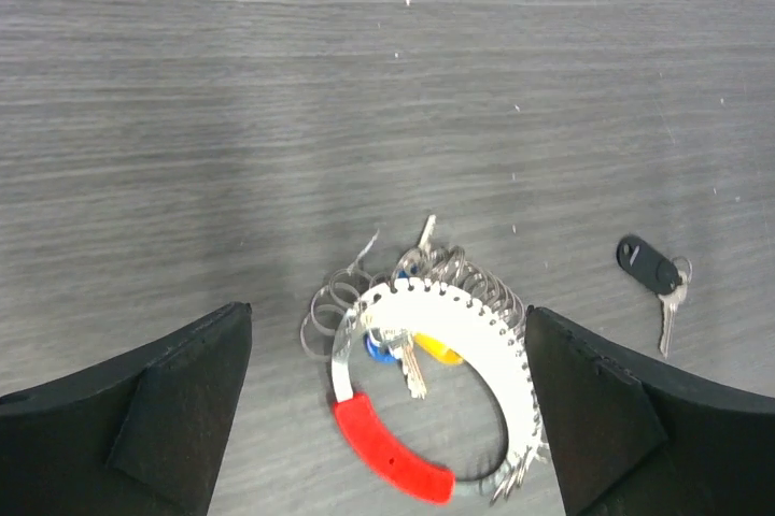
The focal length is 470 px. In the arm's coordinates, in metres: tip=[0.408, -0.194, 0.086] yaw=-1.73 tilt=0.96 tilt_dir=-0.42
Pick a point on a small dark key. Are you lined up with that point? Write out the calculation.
Small dark key: pixel (644, 262)
Spot straight below the gripper: (337, 304)
Error right in the image ≈ 0.182 m
Error up in the image ≈ 0.021 m
Image right, in the arm's axes = (cos(yaw), sin(yaw)) = (cos(-1.73), sin(-1.73)) = (-0.159, -0.987)
Image up, in the arm's axes = (-sin(yaw), cos(yaw)) = (0.987, -0.159)
Move = error right × image right + error up × image up = 0.182 × (-0.159, -0.987) + 0.021 × (0.987, -0.159) = (-0.008, -0.183) m
Target = tip + move = (0.408, -0.194) + (-0.008, -0.183) = (0.400, -0.377) m
Distance to move = √((-0.008)² + (-0.183)²) = 0.183 m
Lined up (within 0.02 m)? 0.183 ≥ 0.02, so no
